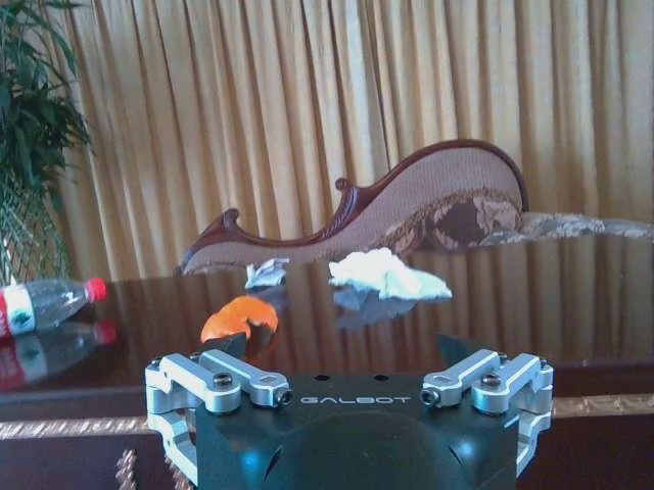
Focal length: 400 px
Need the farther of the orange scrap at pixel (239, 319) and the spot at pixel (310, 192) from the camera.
When the orange scrap at pixel (239, 319) and the spot at pixel (310, 192) are compared by camera distance, the farther is the spot at pixel (310, 192).

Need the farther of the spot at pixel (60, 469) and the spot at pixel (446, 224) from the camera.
When the spot at pixel (60, 469) and the spot at pixel (446, 224) are compared by camera distance, the farther is the spot at pixel (446, 224).

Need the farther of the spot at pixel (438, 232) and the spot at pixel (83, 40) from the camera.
When the spot at pixel (438, 232) and the spot at pixel (83, 40) are compared by camera distance, the farther is the spot at pixel (83, 40).

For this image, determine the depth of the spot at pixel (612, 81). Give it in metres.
The distance from the camera to the spot at pixel (612, 81) comes out to 2.18 m.

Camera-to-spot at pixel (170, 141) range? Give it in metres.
Along the camera's viewing axis, the spot at pixel (170, 141) is 2.48 m out.

